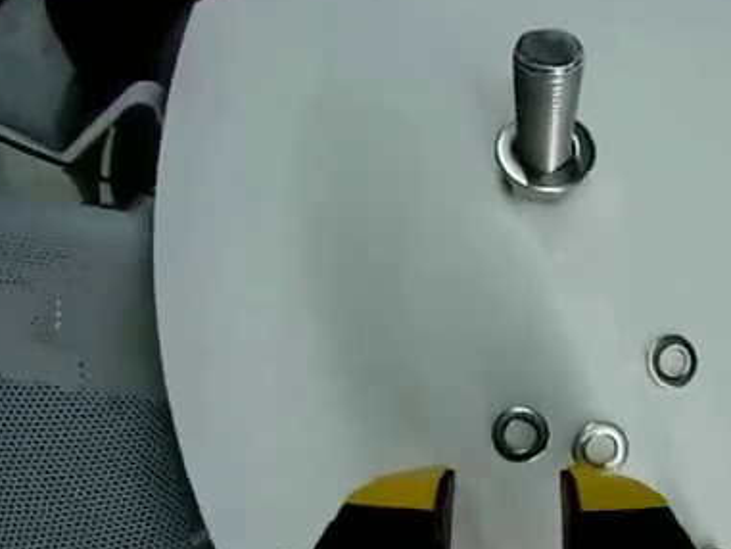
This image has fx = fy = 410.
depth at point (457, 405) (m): 0.135
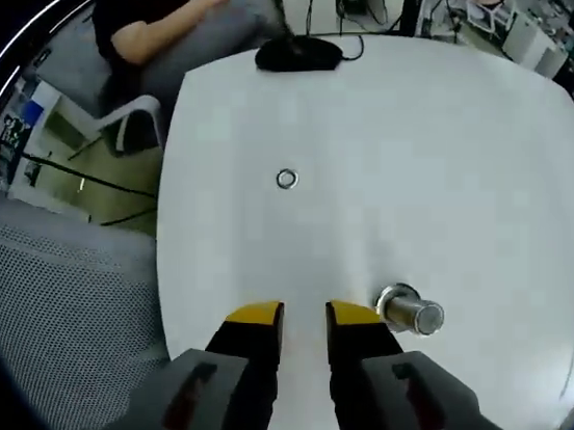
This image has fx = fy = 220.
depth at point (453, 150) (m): 0.175
